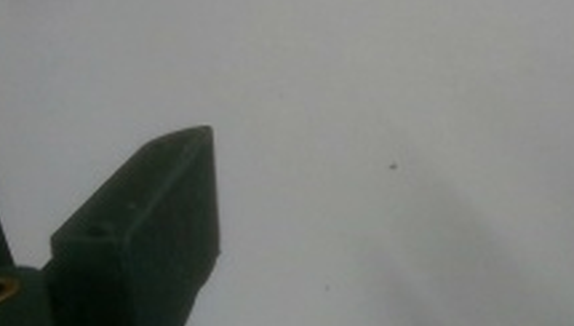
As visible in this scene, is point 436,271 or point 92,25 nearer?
point 436,271

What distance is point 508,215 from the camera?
0.185 m

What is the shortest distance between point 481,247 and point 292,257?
2.45 inches

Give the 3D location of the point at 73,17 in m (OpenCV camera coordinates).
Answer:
(-0.103, -0.072, 0.294)

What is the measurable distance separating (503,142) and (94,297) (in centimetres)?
16.3

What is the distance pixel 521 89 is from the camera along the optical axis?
0.208m

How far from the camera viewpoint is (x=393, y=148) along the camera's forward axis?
209mm

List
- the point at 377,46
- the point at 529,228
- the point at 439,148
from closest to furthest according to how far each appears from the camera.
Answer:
the point at 529,228
the point at 439,148
the point at 377,46

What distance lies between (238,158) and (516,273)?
108 millimetres

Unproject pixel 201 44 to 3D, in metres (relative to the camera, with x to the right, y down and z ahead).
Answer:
(-0.037, -0.053, 0.262)

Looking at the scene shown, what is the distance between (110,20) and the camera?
0.285 m

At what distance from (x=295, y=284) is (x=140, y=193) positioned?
0.121 metres

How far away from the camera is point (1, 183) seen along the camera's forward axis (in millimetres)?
248

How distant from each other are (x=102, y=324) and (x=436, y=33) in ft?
0.635

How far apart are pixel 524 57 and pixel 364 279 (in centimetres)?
10.6

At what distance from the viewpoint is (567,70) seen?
0.207 m

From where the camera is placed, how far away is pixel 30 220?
0.235 meters

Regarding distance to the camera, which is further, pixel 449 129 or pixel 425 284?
pixel 449 129

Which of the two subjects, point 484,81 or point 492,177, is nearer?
point 492,177

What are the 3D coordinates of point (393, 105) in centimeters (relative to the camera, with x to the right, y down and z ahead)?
(4.1, -2.2, 21.9)

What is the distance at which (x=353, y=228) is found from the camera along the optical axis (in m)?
0.198

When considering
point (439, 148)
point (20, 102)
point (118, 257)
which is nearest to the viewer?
point (118, 257)

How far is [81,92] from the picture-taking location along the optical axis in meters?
0.265
